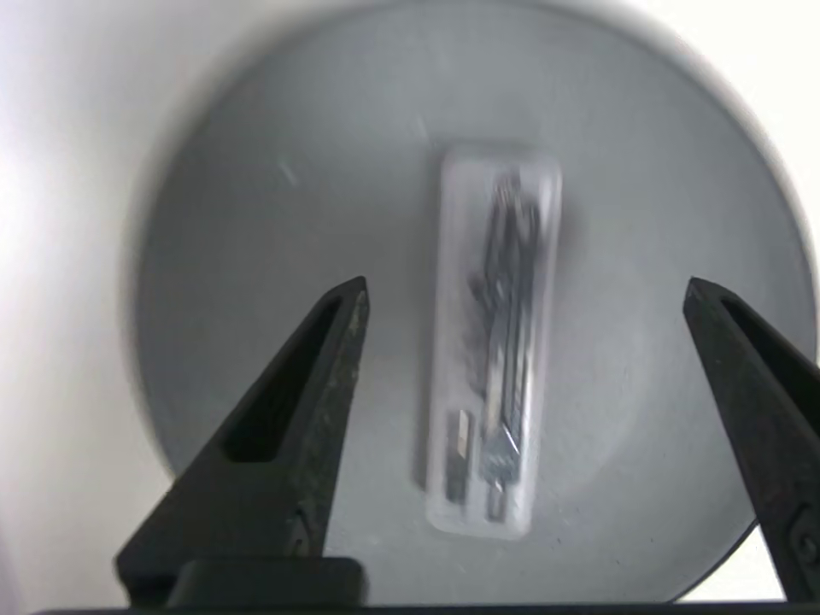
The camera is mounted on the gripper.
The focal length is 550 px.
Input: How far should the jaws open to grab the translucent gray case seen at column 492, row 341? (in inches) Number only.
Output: 1.6
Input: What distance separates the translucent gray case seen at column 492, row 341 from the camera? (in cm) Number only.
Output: 19.1
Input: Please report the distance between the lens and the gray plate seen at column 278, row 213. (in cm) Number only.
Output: 19.1
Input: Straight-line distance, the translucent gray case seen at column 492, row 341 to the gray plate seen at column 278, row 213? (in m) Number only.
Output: 0.087
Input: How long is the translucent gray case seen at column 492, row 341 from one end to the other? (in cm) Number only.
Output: 13.9
